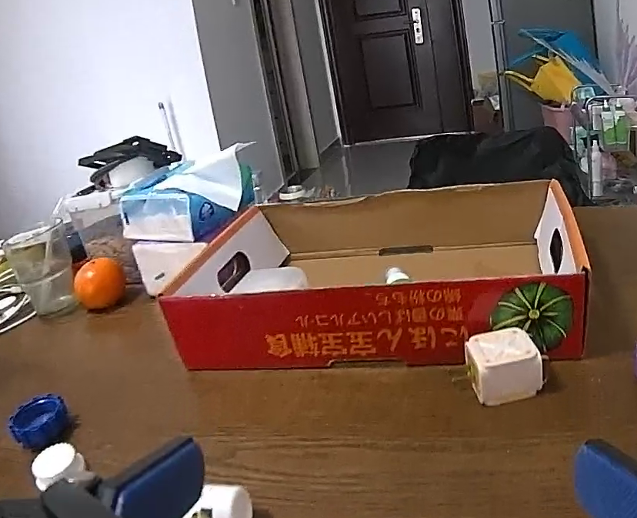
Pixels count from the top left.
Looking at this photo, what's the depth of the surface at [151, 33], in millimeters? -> 2692 millimeters
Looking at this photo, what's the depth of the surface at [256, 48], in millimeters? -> 3377 millimeters
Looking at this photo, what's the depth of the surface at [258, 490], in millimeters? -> 319 millimeters
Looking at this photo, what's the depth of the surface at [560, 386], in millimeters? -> 345 millimeters
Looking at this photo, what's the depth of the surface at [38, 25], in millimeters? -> 2805 millimeters
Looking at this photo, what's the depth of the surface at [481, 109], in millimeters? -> 4133 millimeters
